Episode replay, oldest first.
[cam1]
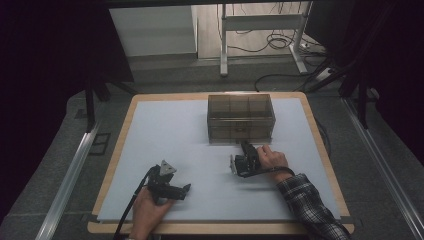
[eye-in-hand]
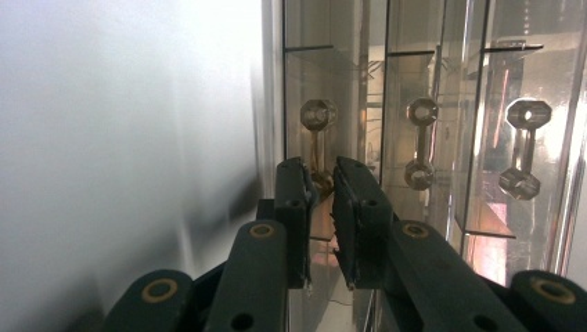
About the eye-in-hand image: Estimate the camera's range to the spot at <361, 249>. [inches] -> 3.0 inches
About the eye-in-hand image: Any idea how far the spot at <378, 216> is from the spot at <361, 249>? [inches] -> 0.4 inches
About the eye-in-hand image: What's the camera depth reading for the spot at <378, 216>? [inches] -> 3.0 inches
